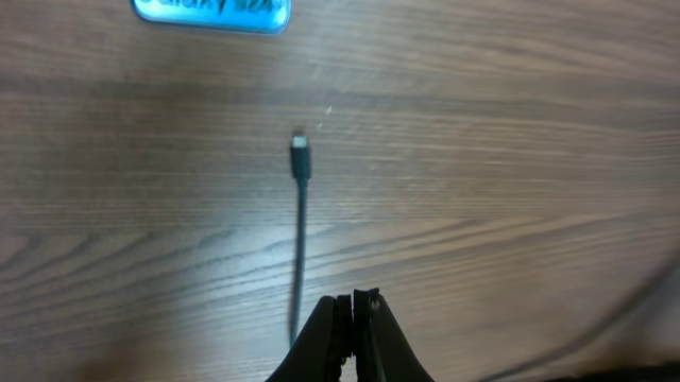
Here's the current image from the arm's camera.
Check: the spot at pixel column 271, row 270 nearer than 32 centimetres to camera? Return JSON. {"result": true}
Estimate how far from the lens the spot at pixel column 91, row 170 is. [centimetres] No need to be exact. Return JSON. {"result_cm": 19}
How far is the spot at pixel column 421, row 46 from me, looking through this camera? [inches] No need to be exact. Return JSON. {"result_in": 8}
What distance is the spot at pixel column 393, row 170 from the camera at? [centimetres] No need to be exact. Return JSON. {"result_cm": 24}
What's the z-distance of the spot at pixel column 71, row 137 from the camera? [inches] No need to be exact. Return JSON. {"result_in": 7}
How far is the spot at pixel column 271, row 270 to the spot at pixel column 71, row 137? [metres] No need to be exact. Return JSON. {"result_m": 0.14}
